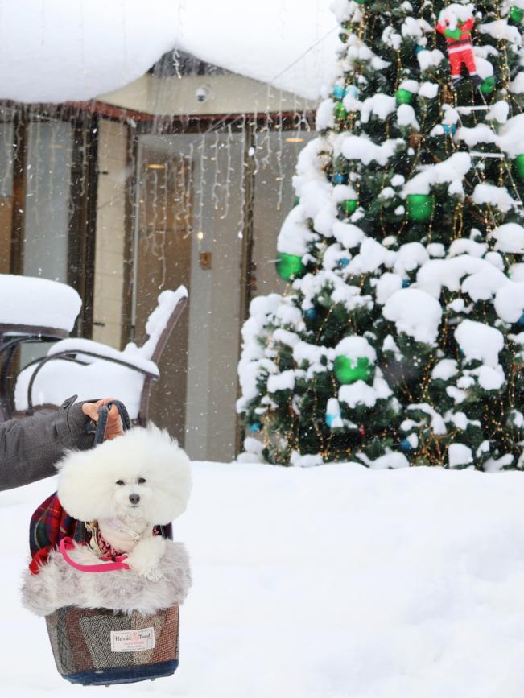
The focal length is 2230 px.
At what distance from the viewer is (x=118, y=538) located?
3713 millimetres

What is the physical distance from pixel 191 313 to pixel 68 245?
1894 mm

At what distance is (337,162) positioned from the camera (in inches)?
440

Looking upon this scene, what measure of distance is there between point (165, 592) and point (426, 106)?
727 centimetres

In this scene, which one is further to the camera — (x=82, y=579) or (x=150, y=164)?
(x=150, y=164)

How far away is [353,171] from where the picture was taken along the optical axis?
1104cm

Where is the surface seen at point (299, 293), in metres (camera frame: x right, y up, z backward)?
(0.19, 0.28, -11.44)

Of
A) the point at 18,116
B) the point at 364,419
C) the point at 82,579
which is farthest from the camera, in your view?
the point at 18,116

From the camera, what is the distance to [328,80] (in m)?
11.7

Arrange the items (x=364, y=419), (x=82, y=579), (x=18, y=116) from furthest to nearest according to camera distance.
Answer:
(x=18, y=116), (x=364, y=419), (x=82, y=579)

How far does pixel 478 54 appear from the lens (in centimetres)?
1090

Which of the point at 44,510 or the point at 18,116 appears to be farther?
the point at 18,116

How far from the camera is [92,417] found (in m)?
4.13

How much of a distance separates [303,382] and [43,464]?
6.65 m

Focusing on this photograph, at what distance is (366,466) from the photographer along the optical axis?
1056 centimetres

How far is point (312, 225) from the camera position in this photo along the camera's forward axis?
1145 centimetres

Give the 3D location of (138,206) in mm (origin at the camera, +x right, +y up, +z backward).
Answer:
(-1079, 1240, -19426)

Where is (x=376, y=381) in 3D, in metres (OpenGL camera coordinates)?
(0.54, -0.15, -10.57)

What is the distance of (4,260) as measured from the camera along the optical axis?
1846 centimetres

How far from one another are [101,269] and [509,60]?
324 inches

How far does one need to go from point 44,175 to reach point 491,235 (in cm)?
873

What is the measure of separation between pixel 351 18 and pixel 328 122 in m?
0.58

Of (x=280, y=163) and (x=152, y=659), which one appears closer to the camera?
(x=152, y=659)
